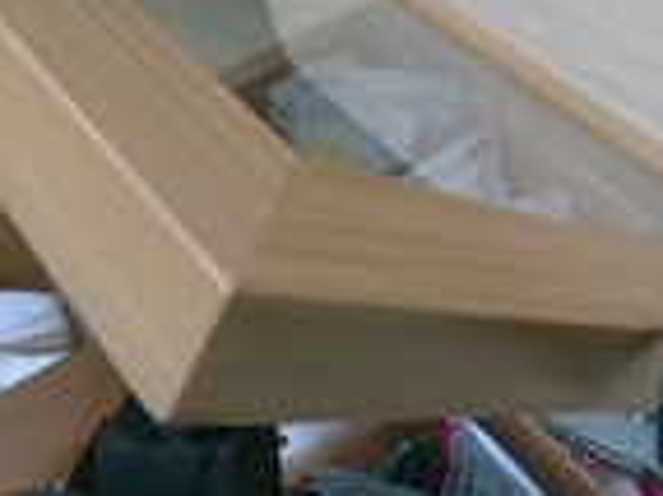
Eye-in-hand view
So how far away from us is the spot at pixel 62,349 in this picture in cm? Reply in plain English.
Approximately 29.5 centimeters.
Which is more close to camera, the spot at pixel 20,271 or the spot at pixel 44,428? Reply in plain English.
The nearer one is the spot at pixel 44,428.
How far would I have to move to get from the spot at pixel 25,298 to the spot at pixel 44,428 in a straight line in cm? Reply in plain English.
4.2 centimeters
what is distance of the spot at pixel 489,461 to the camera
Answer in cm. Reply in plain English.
Roughly 23.3 centimeters from the viewpoint.
